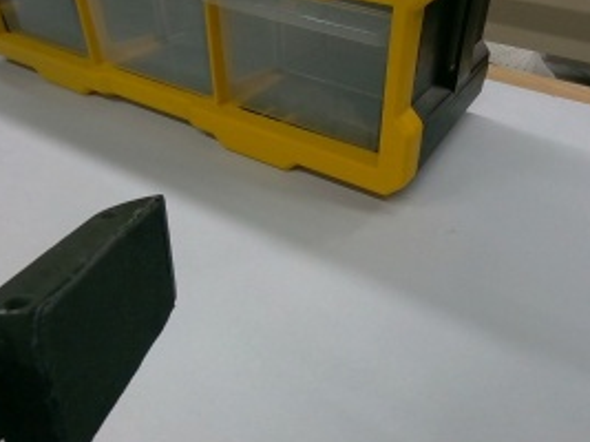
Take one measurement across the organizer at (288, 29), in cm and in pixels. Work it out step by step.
Physical size ≈ 38.3 cm
Edges: (5, 56), (487, 56)
Size in the image = 487 - 5 = 482 px
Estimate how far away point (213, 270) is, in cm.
22.6
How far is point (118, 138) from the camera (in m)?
0.32
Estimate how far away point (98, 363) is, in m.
0.07
